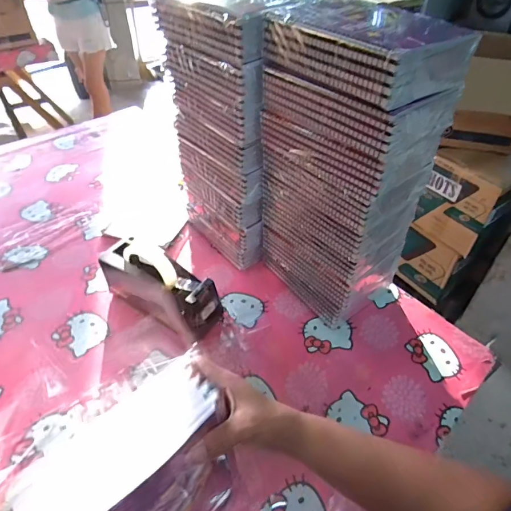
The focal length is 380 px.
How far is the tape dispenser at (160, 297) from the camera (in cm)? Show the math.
Endpoints: (105, 250), (217, 322)
Real size ≈ 22.2 cm
Size in pixels = sqrt((217 - 105)^2 + (322 - 250)^2) = 133 px
Depth = focal length * real size / size in pixels = 380 * 22.2 / 133 = 63.4 cm
